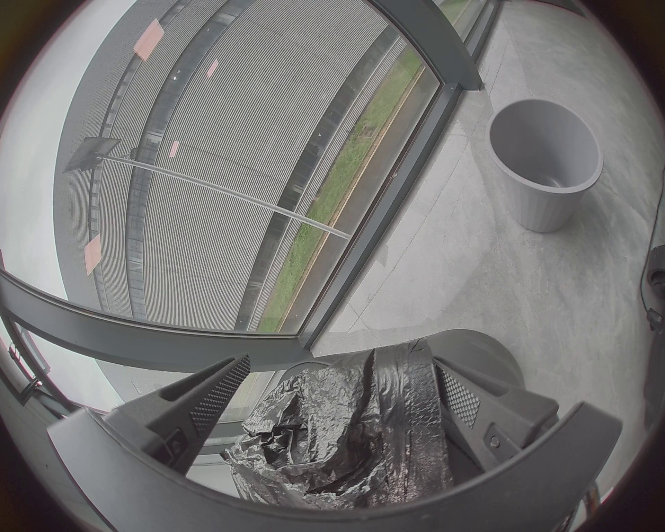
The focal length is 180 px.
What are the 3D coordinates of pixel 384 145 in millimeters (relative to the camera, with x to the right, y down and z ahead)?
(187, -439, 558)

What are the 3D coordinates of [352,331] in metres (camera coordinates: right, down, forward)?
(0.077, 0.253, 0.692)

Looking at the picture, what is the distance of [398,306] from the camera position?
56.6 cm

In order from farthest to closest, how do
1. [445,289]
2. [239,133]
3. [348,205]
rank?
[348,205]
[445,289]
[239,133]

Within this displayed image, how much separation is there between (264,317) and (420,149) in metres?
0.906

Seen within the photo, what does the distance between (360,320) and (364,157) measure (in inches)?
23.54

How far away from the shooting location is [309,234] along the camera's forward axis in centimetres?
61.9

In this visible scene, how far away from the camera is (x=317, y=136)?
17.94 inches

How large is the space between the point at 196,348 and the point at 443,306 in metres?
0.855

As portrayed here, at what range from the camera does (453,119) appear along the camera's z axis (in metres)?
0.482

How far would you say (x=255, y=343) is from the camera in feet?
2.337

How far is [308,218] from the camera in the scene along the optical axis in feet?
1.914

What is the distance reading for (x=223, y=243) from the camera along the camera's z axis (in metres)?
0.496

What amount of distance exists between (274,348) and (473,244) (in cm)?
84.4

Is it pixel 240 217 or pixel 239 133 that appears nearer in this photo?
pixel 239 133

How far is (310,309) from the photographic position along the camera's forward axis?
81.7 cm

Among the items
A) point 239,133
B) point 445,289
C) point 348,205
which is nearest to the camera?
point 239,133

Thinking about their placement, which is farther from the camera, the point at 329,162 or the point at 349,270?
the point at 349,270

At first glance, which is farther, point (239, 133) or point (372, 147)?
point (372, 147)

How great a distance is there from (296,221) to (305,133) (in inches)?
10.67

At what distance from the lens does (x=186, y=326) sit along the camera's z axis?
22.22 inches

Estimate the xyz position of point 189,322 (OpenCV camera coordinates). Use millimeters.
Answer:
(-553, 213, 564)

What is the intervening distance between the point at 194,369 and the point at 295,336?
489 mm
